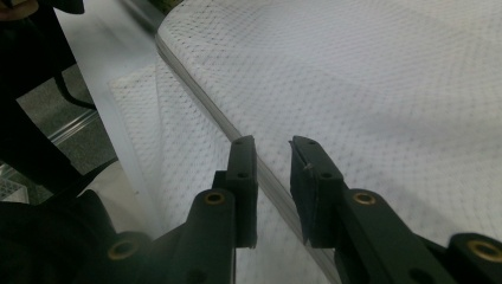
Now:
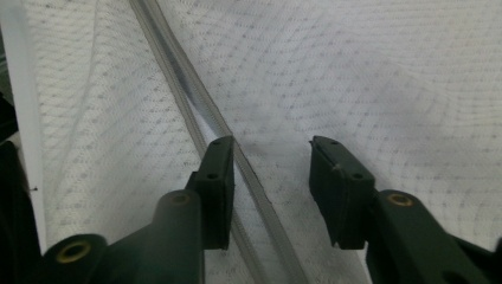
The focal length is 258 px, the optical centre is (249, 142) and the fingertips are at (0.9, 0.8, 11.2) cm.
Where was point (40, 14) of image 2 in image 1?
[122, 93]
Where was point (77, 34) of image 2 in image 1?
[146, 100]
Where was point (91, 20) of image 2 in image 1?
[153, 90]
